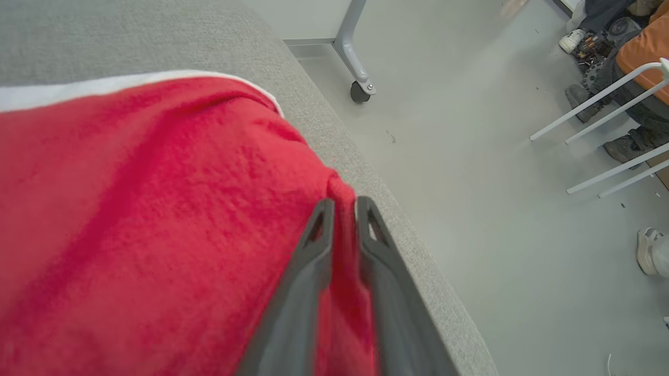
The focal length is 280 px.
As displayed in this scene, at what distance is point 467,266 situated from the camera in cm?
96.5

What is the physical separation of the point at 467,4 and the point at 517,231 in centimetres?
167.0

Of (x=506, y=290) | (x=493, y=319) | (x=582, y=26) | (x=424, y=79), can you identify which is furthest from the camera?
(x=582, y=26)

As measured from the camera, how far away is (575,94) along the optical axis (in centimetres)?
186.4

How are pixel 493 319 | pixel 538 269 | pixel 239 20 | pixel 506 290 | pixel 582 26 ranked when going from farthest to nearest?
pixel 582 26
pixel 538 269
pixel 506 290
pixel 493 319
pixel 239 20

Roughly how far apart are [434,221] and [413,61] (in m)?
0.795

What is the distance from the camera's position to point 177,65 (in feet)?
0.644

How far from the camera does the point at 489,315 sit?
34.87 inches

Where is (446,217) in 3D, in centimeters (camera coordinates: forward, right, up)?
(103.2, 41.1, -10.8)

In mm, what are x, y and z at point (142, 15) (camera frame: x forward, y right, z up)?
(209, -149, 134)

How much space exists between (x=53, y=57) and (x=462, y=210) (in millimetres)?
1144

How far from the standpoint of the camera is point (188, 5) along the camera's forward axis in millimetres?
236

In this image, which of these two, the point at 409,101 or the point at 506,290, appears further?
the point at 409,101

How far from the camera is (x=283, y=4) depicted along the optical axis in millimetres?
623

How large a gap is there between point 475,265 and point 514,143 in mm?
779

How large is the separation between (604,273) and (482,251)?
2.073ft

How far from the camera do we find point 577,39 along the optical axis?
83.74 inches

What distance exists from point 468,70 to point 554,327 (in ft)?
4.220

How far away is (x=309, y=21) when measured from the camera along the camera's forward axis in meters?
0.722

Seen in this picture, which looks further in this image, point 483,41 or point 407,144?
point 483,41

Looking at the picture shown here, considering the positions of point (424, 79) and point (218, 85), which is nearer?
point (218, 85)

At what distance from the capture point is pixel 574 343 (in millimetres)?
976

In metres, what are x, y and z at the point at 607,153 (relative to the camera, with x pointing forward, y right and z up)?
(1.777, 1.781, 0.225)
